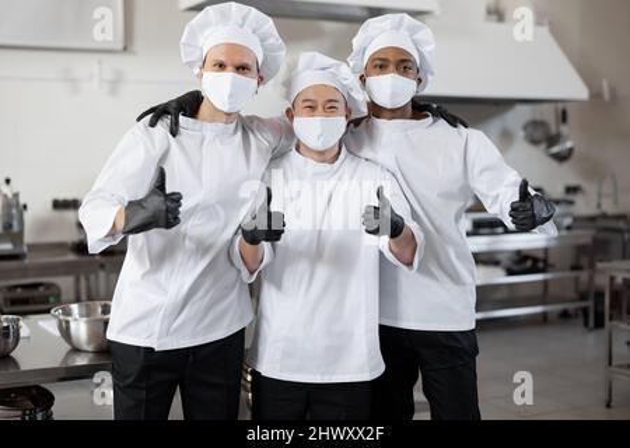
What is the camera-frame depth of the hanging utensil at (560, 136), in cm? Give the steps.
Edges: (567, 108), (553, 160)
Physical size parallel to the image plane ≈ 37.1 cm
Size in the image = √((567 − 553)² + (160 − 108)²) = 54 px
Focal length ≈ 760 px
Depth = focal length × physical size / size in the image = 760 × 37.1 / 54 = 522.1 cm
